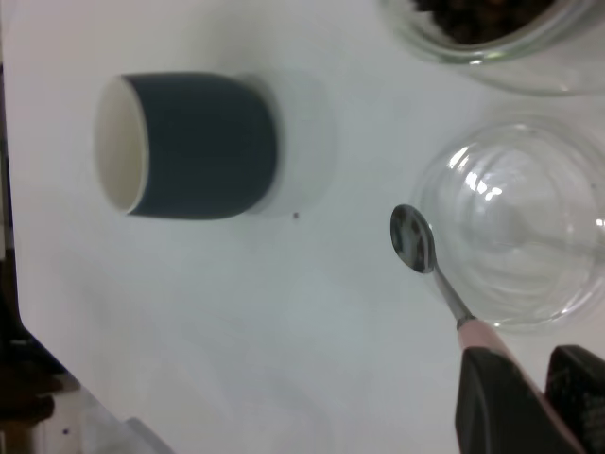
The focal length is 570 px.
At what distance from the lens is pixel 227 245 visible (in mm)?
422

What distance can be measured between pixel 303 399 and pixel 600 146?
0.780 ft

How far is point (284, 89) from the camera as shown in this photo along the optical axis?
351 mm

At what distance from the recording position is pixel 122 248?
571 mm

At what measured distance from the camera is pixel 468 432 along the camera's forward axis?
4.70 inches

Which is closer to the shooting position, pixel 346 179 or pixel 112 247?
pixel 346 179

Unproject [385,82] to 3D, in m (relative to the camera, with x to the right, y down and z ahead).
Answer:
(0.044, -0.075, 0.290)

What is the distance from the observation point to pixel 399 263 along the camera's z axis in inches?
11.72

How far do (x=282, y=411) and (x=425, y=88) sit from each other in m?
0.24

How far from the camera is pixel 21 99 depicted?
77.8 cm

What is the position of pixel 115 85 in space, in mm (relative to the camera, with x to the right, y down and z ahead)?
(-102, -82, 326)

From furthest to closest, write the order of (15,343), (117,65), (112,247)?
(15,343) → (112,247) → (117,65)

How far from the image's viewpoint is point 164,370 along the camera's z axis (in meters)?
0.53

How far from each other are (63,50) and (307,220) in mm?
432

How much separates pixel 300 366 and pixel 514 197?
0.613 ft

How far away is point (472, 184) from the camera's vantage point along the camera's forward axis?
0.26 meters

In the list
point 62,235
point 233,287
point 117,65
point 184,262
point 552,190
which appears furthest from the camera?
point 62,235

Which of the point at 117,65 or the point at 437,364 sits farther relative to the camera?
the point at 117,65

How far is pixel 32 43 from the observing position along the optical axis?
71.5cm

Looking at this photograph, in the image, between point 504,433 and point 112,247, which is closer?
point 504,433

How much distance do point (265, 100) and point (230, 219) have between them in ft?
0.31

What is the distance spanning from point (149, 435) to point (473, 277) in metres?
0.42

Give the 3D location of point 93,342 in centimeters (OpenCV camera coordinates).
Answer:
(-23.5, 12.7, 66.6)
